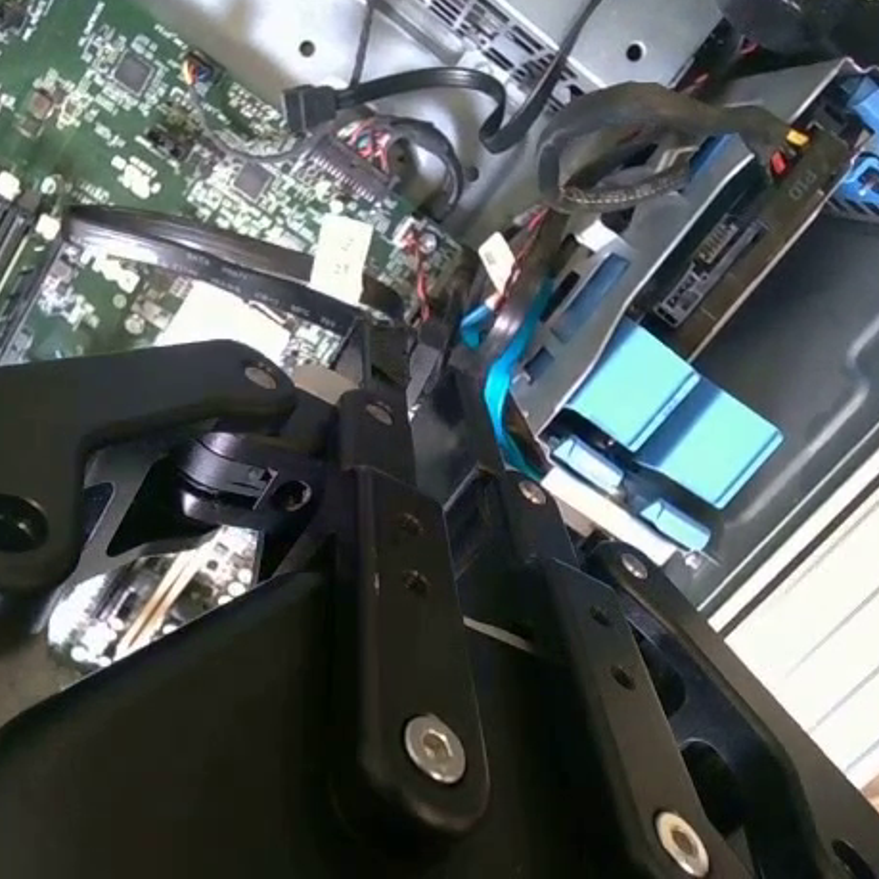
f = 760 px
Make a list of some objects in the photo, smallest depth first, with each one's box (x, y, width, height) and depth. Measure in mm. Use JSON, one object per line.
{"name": "black cable", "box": [538, 82, 253, 131], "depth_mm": 131}
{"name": "black cable", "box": [65, 205, 339, 128], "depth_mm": 178}
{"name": "blue plastic latch", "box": [567, 320, 132, 132], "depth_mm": 191}
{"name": "blue plastic latch", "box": [552, 437, 72, 55], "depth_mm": 196}
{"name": "blue plastic latch", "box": [640, 379, 143, 128], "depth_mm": 197}
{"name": "blue plastic latch", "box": [638, 500, 74, 52], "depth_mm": 200}
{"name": "teal ribbon cable", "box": [460, 282, 92, 199], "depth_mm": 237}
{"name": "black cable", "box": [370, 115, 95, 107], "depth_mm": 289}

